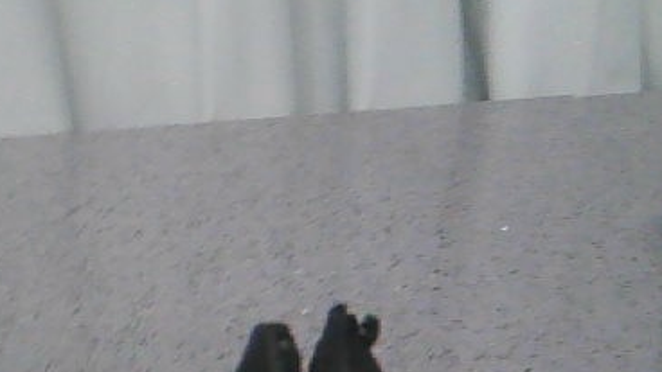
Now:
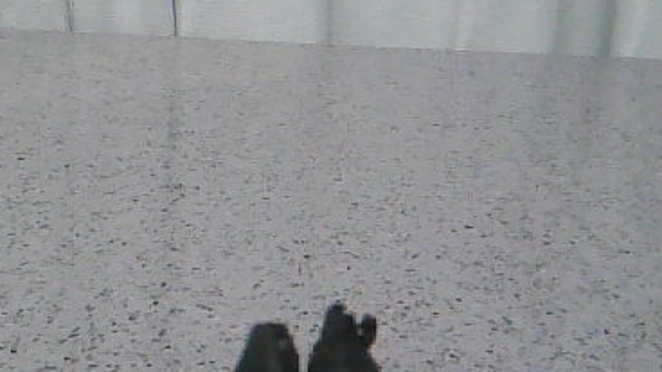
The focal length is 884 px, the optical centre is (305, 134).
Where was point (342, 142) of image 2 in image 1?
[84, 259]
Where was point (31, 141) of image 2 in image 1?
out of view
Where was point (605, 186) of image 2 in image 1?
[336, 271]
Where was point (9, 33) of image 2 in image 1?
out of view
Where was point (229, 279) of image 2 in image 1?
out of view
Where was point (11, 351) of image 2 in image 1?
out of view
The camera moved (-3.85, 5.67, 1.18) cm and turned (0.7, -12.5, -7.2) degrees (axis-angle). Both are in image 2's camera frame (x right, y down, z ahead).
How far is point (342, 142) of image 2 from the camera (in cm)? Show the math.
Same point in image 1: (84, 259)
Lens distortion: small
With the camera's turn undone = (84, 259) rotated by (-0.7, 12.5, 7.2) degrees = (267, 250)
Shift in y = 250 - 142 = 108 px
Pixels from centre = 250 - 134 = 116 px
Depth = (focal length × move down - pixels from centre × move ahead) / shift = (884 × 5.67 - 116 × 1.18) / 108 = (5012.28 - 136.88) / 108 = 4875.4 / 108 = 45.1 cm
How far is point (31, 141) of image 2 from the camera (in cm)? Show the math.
Same point in image 1: out of view, so can't triangulate
Depth ≈ 43.4 cm
